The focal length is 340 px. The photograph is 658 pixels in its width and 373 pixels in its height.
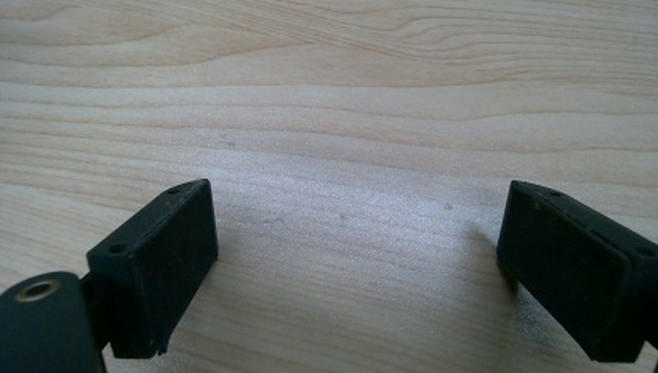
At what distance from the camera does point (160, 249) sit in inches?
2.60

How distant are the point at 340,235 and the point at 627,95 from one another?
0.124 metres

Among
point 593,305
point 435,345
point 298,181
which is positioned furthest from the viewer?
point 298,181

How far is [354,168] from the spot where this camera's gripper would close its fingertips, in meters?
0.015

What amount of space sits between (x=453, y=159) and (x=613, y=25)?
10.4 cm

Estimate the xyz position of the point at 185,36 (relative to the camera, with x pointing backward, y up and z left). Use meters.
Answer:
(-0.142, 0.064, 0.060)

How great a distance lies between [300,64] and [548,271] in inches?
4.29

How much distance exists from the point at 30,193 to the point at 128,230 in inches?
2.87

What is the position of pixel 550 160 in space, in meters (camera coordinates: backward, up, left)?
(-0.115, 0.009, -0.076)

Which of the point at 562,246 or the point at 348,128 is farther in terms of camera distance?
the point at 348,128

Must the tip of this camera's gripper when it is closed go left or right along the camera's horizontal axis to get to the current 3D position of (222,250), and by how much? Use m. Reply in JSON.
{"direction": "left", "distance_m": 0.041}

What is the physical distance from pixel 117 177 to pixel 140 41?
0.215 ft

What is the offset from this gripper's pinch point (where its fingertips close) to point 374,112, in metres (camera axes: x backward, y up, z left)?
(-0.012, 0.036, -0.008)

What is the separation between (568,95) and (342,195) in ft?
0.318

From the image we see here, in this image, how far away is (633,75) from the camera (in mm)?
132

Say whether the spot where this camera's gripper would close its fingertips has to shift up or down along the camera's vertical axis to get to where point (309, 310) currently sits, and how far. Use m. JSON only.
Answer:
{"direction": "down", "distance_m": 0.026}

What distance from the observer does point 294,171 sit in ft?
0.371

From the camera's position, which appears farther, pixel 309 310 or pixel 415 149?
pixel 415 149

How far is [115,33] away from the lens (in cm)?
14.2

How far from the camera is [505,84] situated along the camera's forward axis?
13.0 cm

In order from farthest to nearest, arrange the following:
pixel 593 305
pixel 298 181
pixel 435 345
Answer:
pixel 298 181
pixel 435 345
pixel 593 305

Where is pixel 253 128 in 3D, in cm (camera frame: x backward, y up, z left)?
(-12.1, 2.1, 2.7)

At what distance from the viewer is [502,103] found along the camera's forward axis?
0.413ft

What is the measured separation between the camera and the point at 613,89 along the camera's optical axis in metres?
0.129

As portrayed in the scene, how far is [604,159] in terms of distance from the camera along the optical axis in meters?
0.115

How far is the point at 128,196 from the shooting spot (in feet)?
0.356

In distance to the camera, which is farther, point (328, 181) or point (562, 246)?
point (328, 181)
